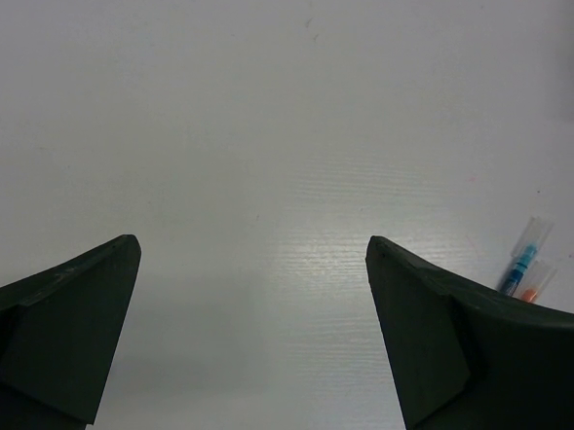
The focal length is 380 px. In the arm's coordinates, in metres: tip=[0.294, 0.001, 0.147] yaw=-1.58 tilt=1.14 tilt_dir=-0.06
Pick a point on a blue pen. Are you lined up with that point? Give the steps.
Blue pen: at (539, 228)
Going straight down, the gripper lands at: (238, 271)
Gap right in the image ≈ 0.263 m
Gap up in the image ≈ 0.036 m
Image right, in the arm's axes = (cos(yaw), sin(yaw)) = (cos(-1.58), sin(-1.58)) = (-0.009, -1.000)
Image up, in the arm's axes = (-sin(yaw), cos(yaw)) = (1.000, -0.009)
Move = gap right × image right + gap up × image up = 0.263 × (-0.009, -1.000) + 0.036 × (1.000, -0.009) = (0.034, -0.263) m
Target = tip + move = (0.294, 0.001) + (0.034, -0.263) = (0.328, -0.262) m
Distance to move = √(0.034² + (-0.263)²) = 0.265 m
Lined up (within 0.02 m)? 0.265 ≥ 0.02, so no
